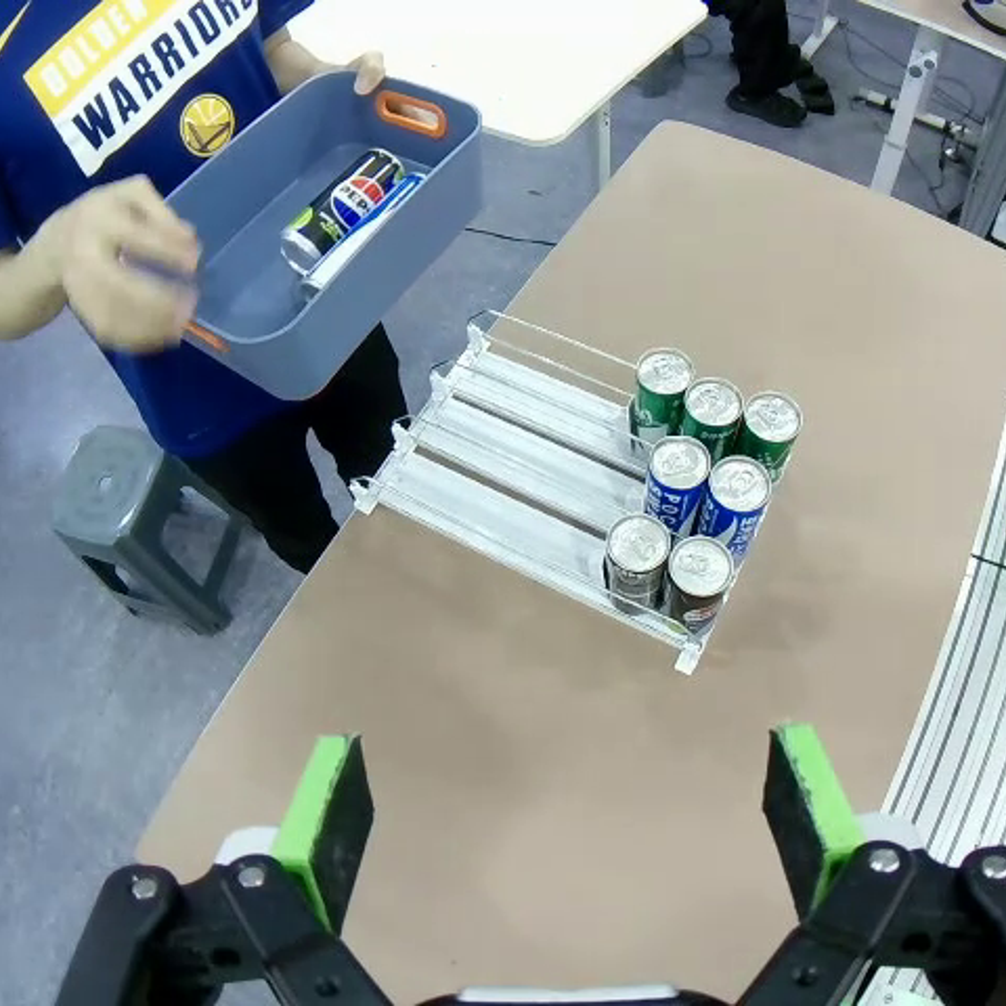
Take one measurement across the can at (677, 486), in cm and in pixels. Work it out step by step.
Real span ≈ 4.7 cm
Opposite edges: (649, 478), (703, 493)
Span in pixels = √((703 − 649)² + (493 − 478)²) = 56 px
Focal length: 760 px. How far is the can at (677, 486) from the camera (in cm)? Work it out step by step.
Depth = focal length × real span / span in pixels = 760 × 4.7 / 56 = 63.8 cm
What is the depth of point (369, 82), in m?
0.595
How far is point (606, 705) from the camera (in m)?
0.670
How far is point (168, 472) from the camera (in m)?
1.385
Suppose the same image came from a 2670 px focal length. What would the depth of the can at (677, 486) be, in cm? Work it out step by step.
Depth = focal length × real span / span in pixels = 2670 × 4.7 / 56 = 224.1 cm
